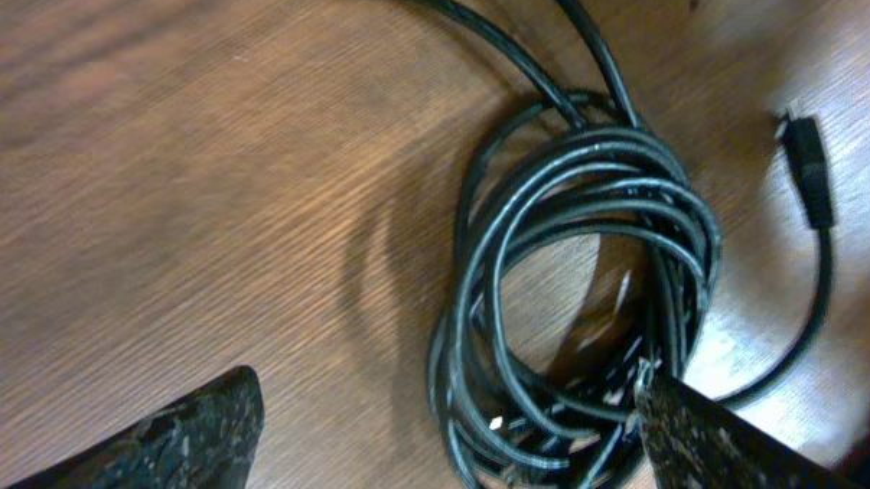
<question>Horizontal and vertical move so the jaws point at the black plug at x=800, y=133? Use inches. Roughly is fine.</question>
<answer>Approximately 5 inches to the right and 1 inch up.</answer>
